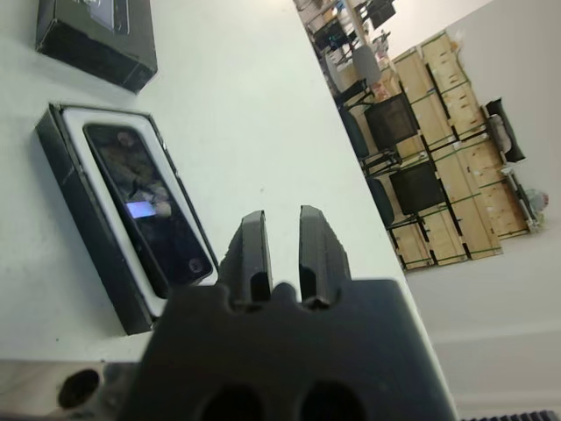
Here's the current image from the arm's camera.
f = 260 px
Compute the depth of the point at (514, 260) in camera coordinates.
Its depth is about 225.2 centimetres.
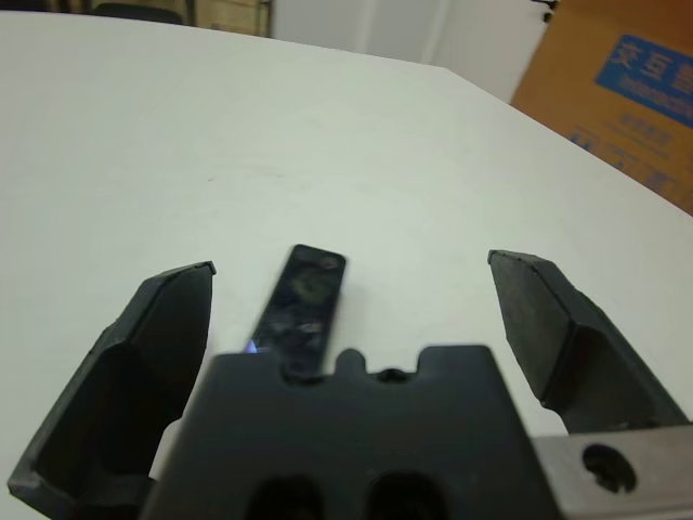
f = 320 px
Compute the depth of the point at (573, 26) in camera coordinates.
Its depth is about 91.9 centimetres.
